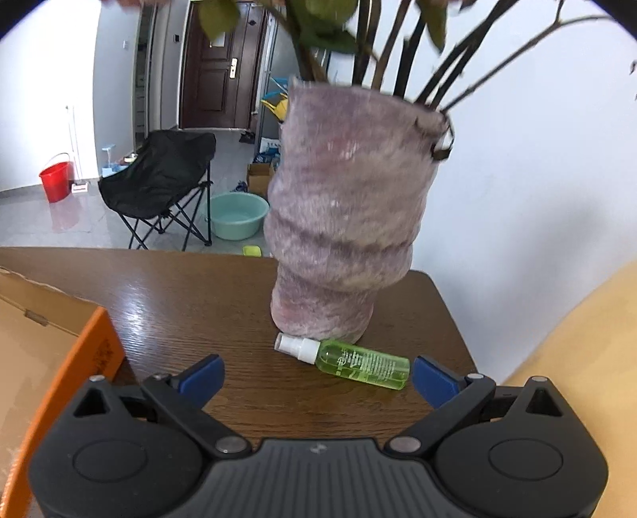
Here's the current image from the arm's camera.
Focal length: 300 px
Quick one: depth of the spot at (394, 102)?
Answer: Approximately 13.8 cm
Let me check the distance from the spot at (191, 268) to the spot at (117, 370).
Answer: Approximately 17.0 cm
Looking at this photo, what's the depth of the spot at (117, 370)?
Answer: Approximately 23.4 cm
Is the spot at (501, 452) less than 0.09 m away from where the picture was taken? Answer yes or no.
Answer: Yes
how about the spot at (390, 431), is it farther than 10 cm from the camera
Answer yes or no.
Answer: Yes
